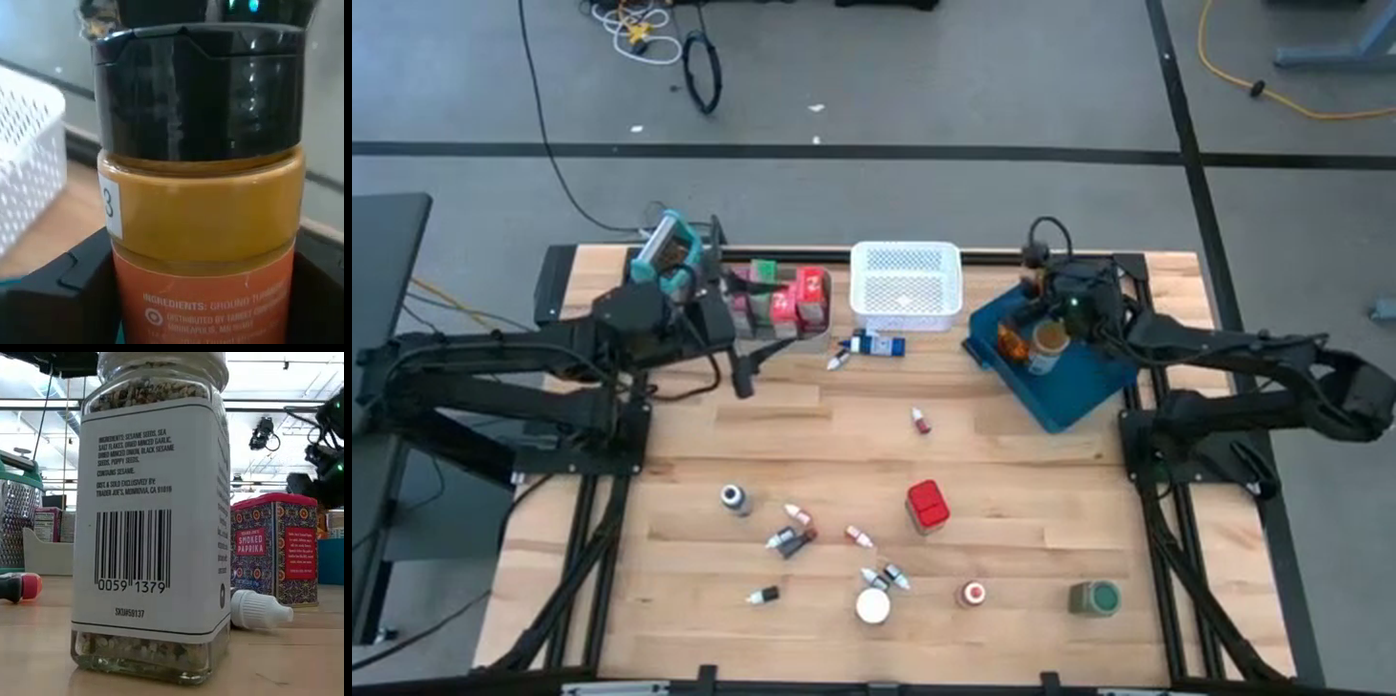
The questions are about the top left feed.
Query: Give me the fingertip distance to the orange spice jar @ <202, 248>. Use inches. Round it.
Result: 2 in
